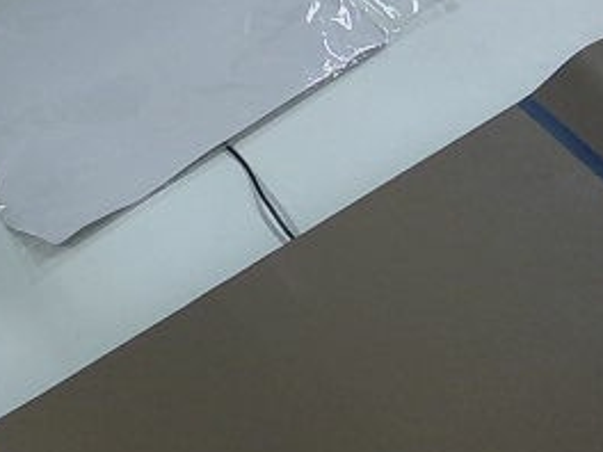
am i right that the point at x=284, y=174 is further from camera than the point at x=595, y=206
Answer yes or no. Yes
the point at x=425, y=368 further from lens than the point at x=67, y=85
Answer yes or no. No
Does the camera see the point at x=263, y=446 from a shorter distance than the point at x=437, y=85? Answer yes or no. Yes
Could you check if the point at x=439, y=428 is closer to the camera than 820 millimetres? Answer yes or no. Yes
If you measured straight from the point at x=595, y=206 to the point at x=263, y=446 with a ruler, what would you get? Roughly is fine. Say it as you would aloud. Two hundred thirty-five millimetres
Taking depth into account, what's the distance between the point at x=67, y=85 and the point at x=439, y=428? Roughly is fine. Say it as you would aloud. Four hundred ninety-seven millimetres
